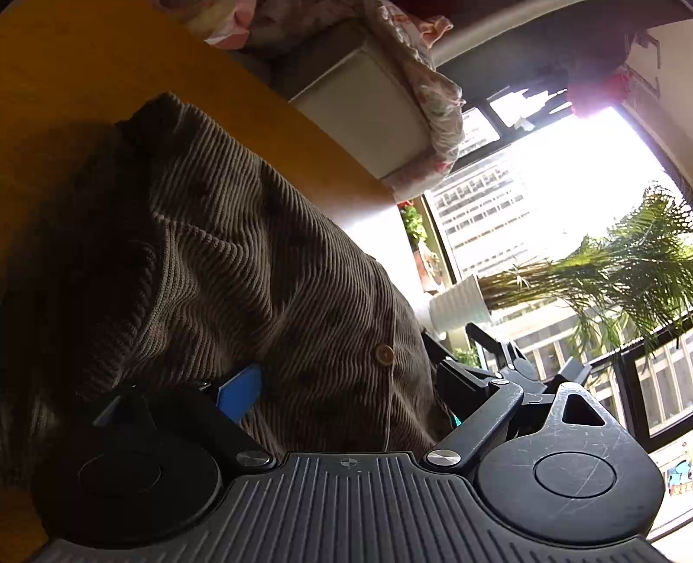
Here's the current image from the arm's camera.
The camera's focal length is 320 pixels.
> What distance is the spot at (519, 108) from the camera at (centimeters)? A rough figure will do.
232
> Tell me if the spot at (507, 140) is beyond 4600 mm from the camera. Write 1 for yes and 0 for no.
0
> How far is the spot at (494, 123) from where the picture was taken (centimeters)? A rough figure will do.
251
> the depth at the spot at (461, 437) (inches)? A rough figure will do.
3
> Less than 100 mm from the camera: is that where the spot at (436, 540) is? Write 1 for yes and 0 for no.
1
